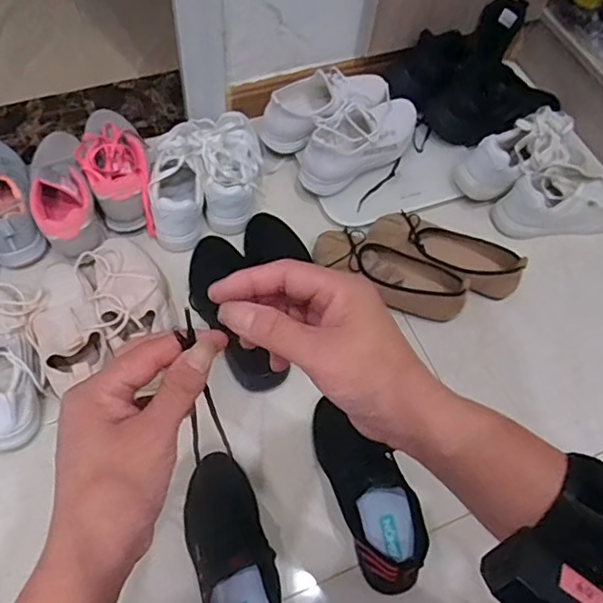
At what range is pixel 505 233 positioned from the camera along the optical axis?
928 millimetres

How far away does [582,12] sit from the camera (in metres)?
0.984

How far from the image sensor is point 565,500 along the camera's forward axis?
0.891 ft

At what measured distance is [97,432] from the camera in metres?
0.262

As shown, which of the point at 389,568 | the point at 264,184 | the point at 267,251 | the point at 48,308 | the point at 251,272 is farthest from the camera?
the point at 264,184

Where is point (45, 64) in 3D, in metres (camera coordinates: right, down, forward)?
(-0.504, -0.468, 1.084)

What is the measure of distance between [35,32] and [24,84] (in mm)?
170

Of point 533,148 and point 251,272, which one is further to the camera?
point 533,148

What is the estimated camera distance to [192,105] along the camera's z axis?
946mm

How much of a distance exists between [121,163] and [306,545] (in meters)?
0.626

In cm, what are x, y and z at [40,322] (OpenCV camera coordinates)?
(-35.9, 2.9, 75.3)

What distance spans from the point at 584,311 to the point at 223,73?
701mm

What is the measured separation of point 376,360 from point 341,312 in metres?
0.032

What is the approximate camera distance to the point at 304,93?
967mm

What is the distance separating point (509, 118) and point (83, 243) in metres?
0.729

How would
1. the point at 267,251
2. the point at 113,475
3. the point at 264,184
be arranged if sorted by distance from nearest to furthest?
1. the point at 113,475
2. the point at 267,251
3. the point at 264,184

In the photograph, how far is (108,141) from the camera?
0.870 m

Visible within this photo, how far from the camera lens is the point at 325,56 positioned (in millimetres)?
990

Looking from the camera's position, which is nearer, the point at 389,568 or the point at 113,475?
the point at 113,475

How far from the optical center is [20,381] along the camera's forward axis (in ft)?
2.255

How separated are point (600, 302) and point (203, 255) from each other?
630 mm

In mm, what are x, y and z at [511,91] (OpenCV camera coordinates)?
(365, -365, 966)

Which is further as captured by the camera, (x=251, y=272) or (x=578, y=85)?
(x=578, y=85)
